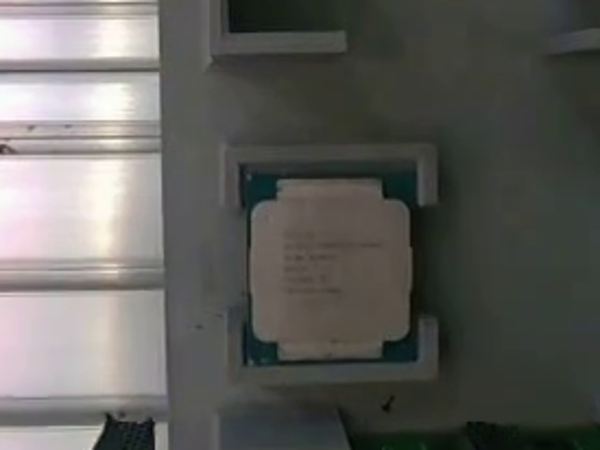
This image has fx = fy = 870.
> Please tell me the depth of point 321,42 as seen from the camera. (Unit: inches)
7.8 inches
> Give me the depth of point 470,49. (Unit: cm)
24.2 centimetres
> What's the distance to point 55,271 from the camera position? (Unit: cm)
25.0 centimetres
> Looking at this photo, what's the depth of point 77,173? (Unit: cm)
24.5 centimetres
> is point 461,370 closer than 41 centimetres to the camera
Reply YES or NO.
YES
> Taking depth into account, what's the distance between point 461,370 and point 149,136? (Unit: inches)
4.4 inches
